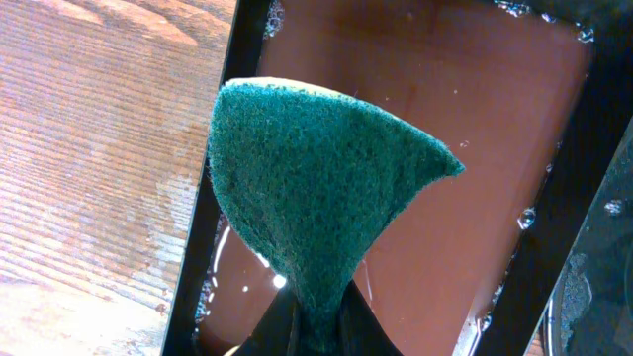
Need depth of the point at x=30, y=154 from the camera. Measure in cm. Approximately 20.9 centimeters.
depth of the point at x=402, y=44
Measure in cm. Roughly 17.8 centimeters.
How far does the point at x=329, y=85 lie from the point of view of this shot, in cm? Depth: 18.4 centimeters.
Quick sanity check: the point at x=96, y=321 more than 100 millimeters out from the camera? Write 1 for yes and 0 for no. 1
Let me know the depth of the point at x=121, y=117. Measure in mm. Depth: 201 millimeters.
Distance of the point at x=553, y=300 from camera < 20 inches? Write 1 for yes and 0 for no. 1
